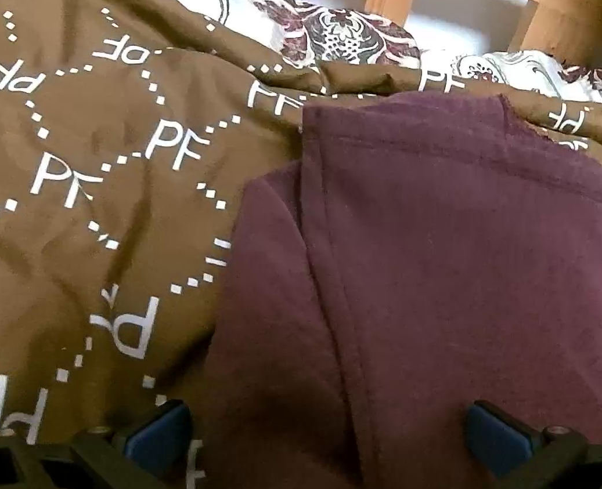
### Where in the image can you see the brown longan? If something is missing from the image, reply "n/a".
n/a

